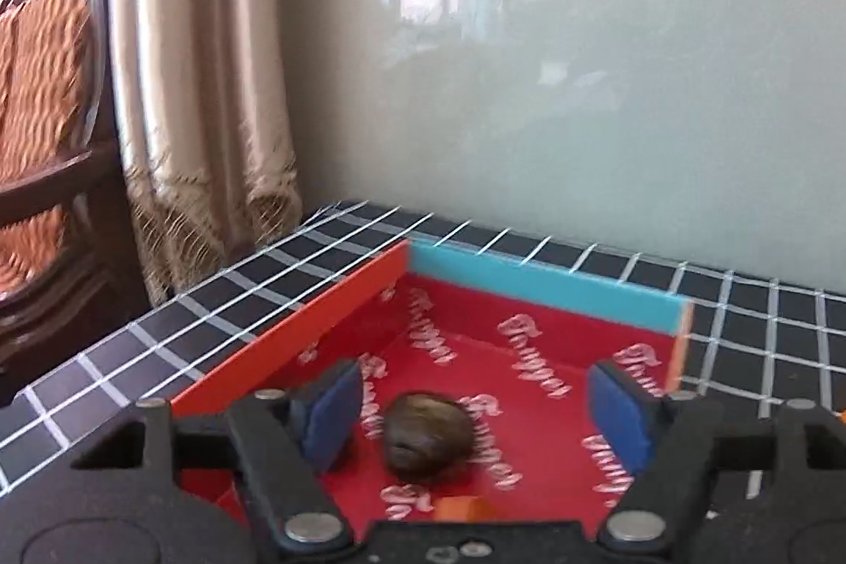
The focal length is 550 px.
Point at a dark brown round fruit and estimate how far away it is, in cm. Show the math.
Position in the image: (425, 429)
Endpoints: (383, 437), (473, 437)
Apparent span = 473 - 383 = 90 px
Actual span ≈ 3.9 cm
Distance from the camera = focal length × actual span / apparent span = 550 × 3.9 / 90 = 23.8 cm
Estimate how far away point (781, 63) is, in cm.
36.7
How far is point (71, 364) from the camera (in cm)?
28.0
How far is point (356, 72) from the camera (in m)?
0.557
